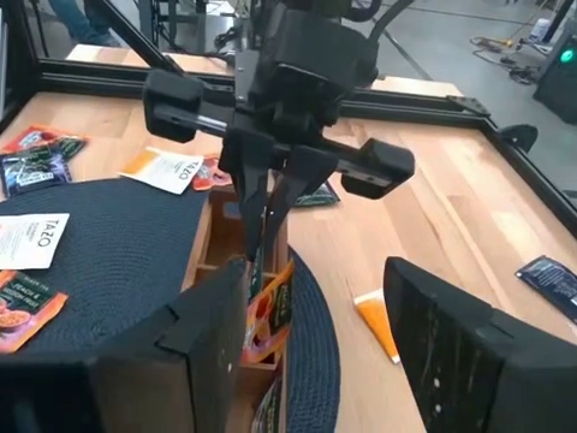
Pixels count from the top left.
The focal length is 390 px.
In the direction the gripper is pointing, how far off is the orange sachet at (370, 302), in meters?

0.213

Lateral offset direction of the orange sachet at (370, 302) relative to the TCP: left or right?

right

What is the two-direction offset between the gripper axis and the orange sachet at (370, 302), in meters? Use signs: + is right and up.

0.070, -0.148

